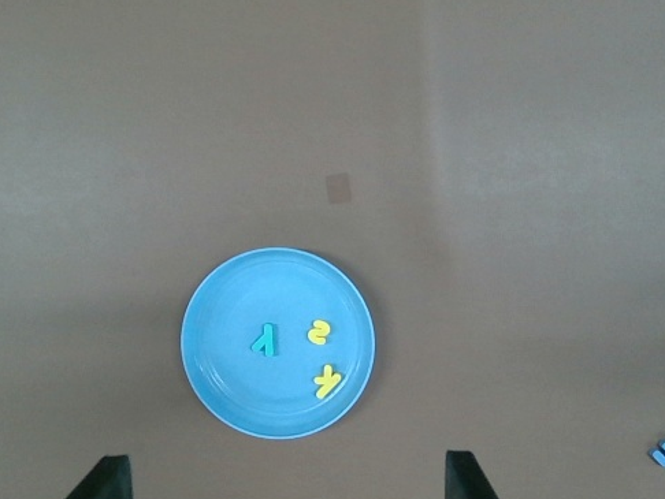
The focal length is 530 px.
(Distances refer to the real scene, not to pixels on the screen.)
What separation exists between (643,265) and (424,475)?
31.4 cm

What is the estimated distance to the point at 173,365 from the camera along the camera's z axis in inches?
22.19

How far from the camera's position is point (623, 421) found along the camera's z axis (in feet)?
1.805

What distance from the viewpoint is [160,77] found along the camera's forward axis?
1.806 feet

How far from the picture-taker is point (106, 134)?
1.821ft

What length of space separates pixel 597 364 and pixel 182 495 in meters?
0.465

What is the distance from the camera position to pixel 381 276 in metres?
0.553

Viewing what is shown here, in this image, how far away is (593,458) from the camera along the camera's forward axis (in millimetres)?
553

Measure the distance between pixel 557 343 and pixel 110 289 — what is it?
0.475 m

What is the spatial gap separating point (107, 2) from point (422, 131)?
1.156ft

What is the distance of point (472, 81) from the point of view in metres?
0.541

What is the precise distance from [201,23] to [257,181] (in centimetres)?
17.1

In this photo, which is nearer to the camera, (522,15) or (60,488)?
(522,15)

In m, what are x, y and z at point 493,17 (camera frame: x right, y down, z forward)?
(0.161, -0.233, 0.537)

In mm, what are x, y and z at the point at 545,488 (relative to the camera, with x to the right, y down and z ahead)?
(226, 254, 556)

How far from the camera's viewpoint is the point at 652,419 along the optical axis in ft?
1.802

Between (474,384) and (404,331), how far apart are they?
0.304 ft

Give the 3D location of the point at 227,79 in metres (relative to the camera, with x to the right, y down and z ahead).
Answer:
(-0.108, -0.175, 0.548)

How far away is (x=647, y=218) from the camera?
54.1 centimetres
